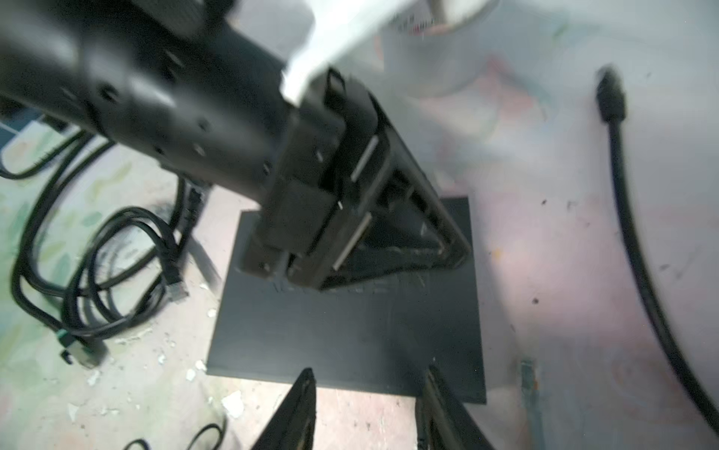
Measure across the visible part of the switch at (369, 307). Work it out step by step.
Real span ~ 17.5 cm
Edge pixels: (224, 292), (479, 320)
Apparent span = sqrt((479 - 224)**2 + (320 - 292)**2) = 257 px
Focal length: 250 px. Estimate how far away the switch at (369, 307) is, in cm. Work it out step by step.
Depth = focal length * real span / apparent span = 250 * 17.5 / 257 = 17.0 cm
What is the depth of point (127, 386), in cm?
19.2
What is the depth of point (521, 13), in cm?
21.9
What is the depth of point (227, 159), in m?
0.084
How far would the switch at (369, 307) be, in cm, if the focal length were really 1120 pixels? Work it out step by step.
Depth = focal length * real span / apparent span = 1120 * 17.5 / 257 = 76.3 cm
